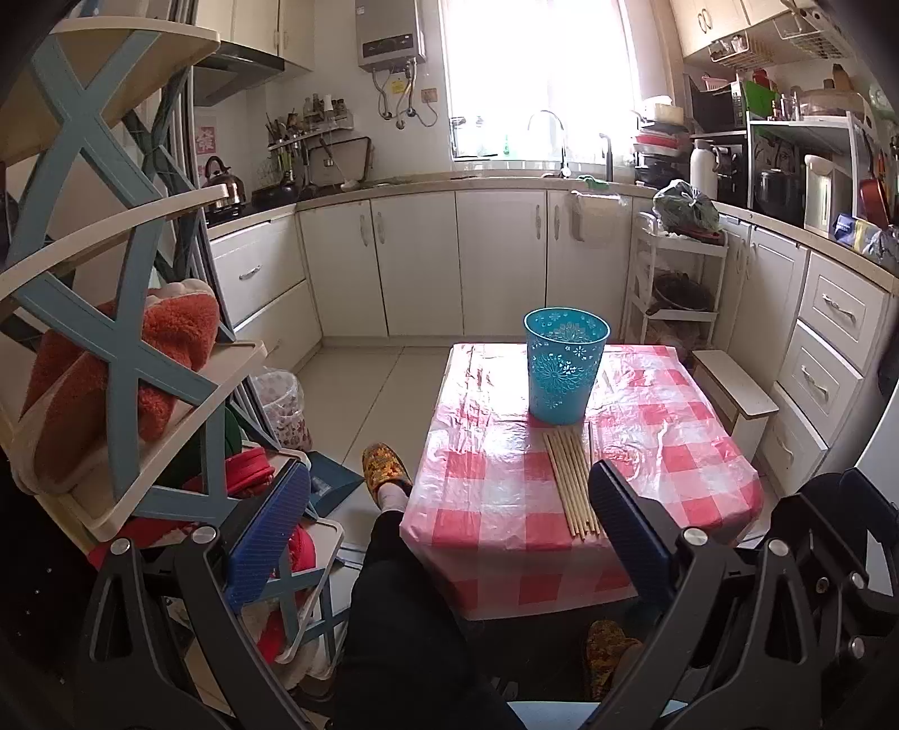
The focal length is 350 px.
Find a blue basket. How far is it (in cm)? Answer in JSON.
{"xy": [560, 356], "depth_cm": 46.9}
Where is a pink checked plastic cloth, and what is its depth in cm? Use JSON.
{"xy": [485, 518], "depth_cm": 39.6}
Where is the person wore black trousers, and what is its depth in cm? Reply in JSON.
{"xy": [391, 609], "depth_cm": 32.7}
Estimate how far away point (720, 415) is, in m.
0.850
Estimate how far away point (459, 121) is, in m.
1.575
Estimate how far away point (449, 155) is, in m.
1.662
